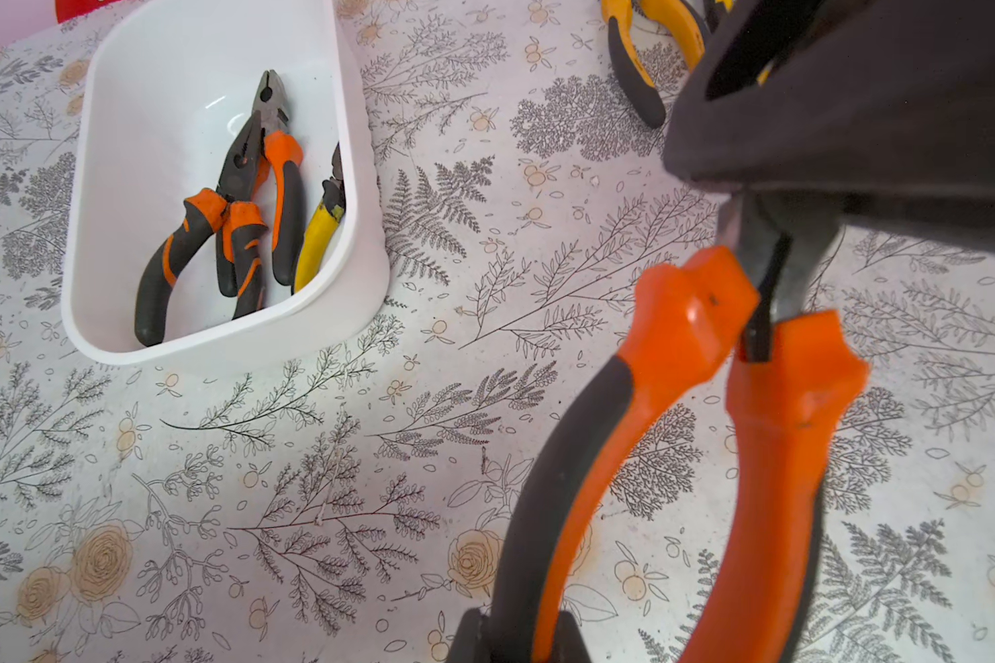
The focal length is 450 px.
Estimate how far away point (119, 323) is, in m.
0.240
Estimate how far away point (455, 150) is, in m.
0.285
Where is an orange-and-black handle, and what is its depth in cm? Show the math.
Position in the image: (205, 208)
Opposite edges: (136, 337), (213, 191)
Size in pixels = √((213 − 136)² + (337 − 191)²) = 165 px
True size ≈ 9.1 cm
Distance = focal length × true size / size in pixels = 450 × 9.1 / 165 = 24.8 cm
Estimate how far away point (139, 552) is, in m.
0.247
